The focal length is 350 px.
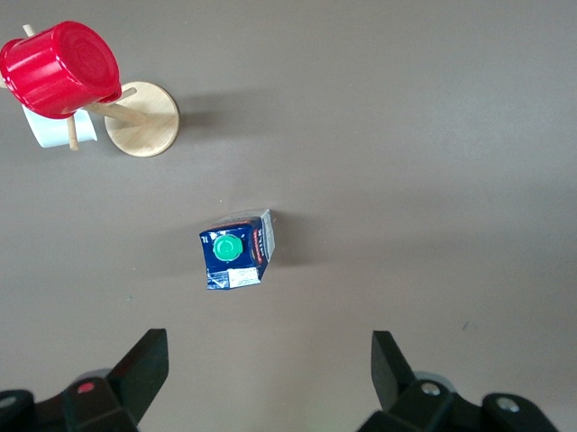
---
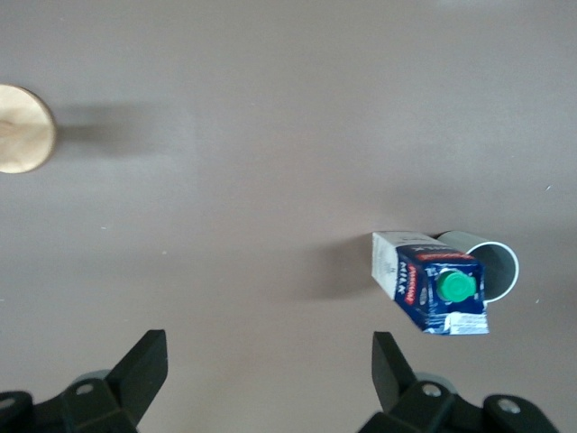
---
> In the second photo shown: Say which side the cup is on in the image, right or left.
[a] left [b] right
b
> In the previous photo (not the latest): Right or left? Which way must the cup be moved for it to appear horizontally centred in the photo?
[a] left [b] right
b
